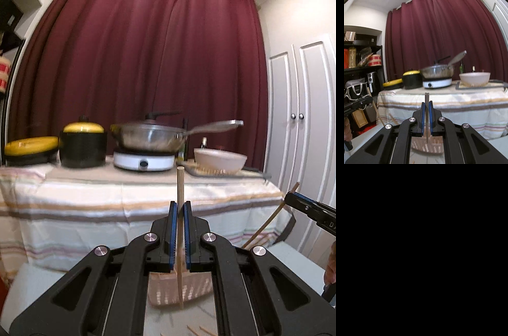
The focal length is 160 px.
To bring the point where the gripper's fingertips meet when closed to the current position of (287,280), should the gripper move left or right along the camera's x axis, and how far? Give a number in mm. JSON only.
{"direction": "right", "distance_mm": 39}

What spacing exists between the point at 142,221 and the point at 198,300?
27.9 centimetres

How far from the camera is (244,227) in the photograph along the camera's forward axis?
53.9 cm

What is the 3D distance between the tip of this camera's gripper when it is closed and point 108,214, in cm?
35.1

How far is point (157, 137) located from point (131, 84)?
543mm

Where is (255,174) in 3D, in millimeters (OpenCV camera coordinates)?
(403, 32, 657)

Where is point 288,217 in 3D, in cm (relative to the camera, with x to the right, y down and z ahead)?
(54.4, 23.1, 54.9)

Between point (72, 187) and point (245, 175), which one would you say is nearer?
point (72, 187)

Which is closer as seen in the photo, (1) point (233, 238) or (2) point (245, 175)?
(1) point (233, 238)

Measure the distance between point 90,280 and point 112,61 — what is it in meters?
1.035

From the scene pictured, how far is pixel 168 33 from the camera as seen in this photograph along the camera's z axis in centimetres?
74.7

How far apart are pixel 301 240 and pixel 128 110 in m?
1.331

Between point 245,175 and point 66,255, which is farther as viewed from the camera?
point 245,175

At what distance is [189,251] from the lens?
7.1cm

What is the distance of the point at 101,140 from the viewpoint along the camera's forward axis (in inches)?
23.30

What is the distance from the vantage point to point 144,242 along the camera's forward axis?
75 mm

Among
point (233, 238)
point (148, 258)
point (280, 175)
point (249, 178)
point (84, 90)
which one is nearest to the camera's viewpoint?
point (148, 258)

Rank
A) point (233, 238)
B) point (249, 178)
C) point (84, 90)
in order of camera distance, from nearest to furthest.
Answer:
point (233, 238)
point (249, 178)
point (84, 90)

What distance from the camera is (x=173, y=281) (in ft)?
0.827

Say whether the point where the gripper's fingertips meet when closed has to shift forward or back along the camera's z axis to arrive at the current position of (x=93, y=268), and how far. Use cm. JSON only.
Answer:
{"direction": "back", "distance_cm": 7.6}

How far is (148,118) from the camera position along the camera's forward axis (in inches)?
24.58

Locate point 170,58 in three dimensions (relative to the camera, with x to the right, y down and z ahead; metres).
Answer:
(0.005, -0.666, 0.812)

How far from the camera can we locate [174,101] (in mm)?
907

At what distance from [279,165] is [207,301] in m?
0.986

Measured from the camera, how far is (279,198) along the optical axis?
0.542 meters

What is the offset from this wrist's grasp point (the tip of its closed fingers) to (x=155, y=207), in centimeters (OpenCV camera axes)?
(-4.7, 8.0, 31.8)

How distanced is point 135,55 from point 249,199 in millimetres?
985
